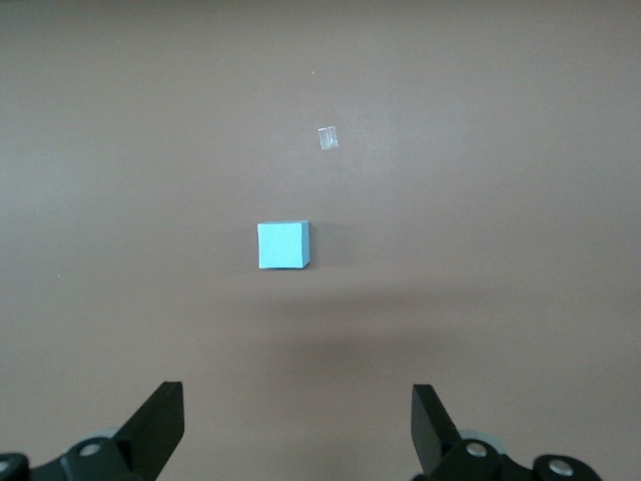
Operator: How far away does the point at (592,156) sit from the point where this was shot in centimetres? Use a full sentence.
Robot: The z-distance from the camera to the point at (592,156) is 52 centimetres.
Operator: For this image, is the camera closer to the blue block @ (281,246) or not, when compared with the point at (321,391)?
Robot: yes
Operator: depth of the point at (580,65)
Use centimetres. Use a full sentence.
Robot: From the viewpoint of this photo, the point at (580,65) is 51 centimetres away.
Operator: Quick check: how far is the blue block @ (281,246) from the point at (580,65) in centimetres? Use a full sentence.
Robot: distance from the blue block @ (281,246) to the point at (580,65) is roughly 46 centimetres
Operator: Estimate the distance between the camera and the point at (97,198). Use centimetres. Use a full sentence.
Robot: The point at (97,198) lies at roughly 59 centimetres from the camera.
